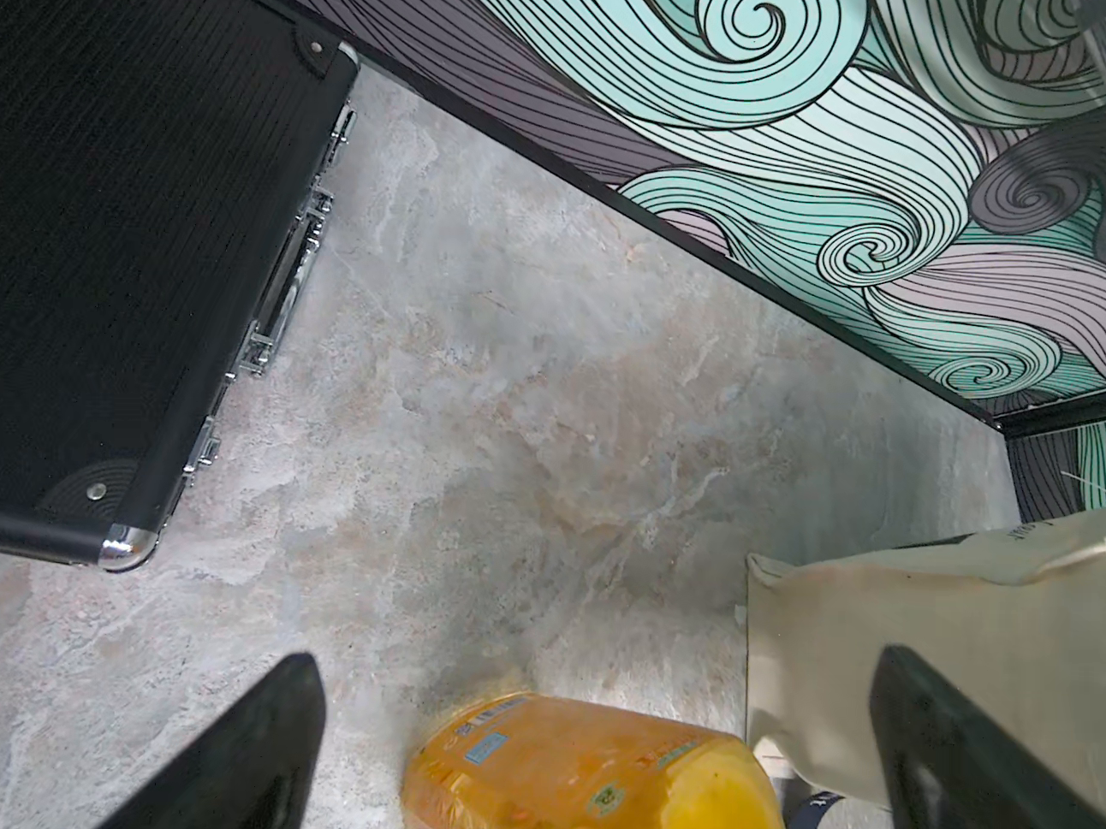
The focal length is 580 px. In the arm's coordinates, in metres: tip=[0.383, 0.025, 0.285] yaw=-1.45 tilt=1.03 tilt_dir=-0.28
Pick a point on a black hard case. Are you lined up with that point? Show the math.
Black hard case: at (9, 174)
Where the gripper would land if lowered straight down: (316, 643)
Offset right in the picture ≈ -0.166 m
Offset up in the picture ≈ 0.172 m
Picture right, in the arm's axes = (cos(yaw), sin(yaw)) = (cos(-1.45), sin(-1.45)) = (0.121, -0.993)
Picture up, in the arm's axes = (-sin(yaw), cos(yaw)) = (0.993, 0.121)
Move = offset right · picture right + offset up · picture up = -0.166 · (0.121, -0.993) + 0.172 · (0.993, 0.121) = (0.151, 0.186) m
Target = tip + move = (0.383, 0.025) + (0.151, 0.186) = (0.534, 0.211) m
Distance to move = √(0.151² + 0.186²) = 0.240 m
Lined up (within 0.02 m)? 0.240 ≥ 0.02, so no
